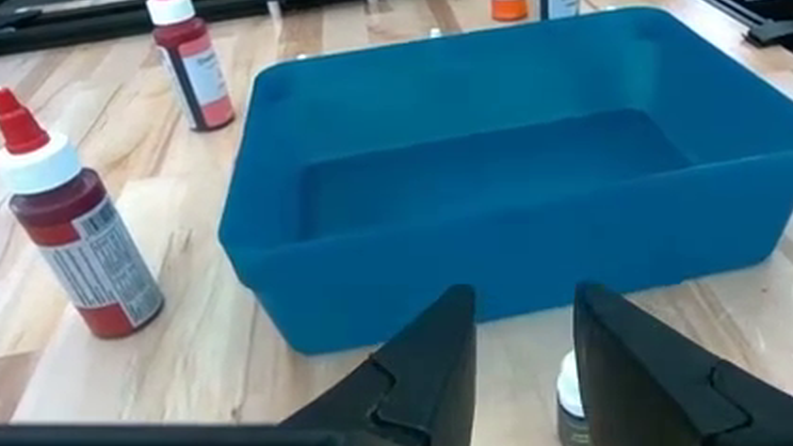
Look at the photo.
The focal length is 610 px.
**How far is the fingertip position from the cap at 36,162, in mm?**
about 227 mm

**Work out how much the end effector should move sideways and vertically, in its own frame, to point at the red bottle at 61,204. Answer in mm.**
180 mm to the left and 28 mm down

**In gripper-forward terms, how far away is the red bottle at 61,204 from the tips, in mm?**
about 137 mm

